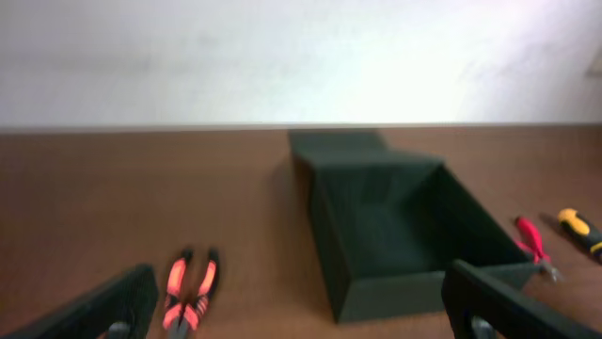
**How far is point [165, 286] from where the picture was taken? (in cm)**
Somewhere near 33.6cm.

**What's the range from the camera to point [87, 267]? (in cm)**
Depth: 34.5cm.

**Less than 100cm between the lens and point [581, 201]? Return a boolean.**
true

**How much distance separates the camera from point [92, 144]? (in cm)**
The camera is 54.4cm from point [92, 144].

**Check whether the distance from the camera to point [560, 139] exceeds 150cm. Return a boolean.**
false

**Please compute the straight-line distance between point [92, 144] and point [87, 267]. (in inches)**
They're about 11.2in apart.

